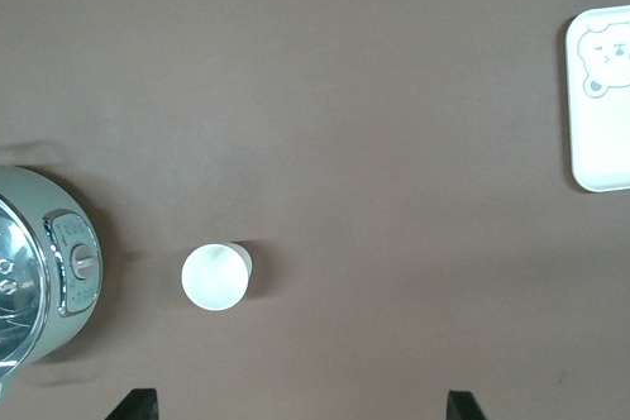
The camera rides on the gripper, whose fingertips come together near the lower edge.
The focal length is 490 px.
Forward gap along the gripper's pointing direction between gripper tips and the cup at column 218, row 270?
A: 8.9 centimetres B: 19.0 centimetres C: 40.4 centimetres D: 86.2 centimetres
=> C
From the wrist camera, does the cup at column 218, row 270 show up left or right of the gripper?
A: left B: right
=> A
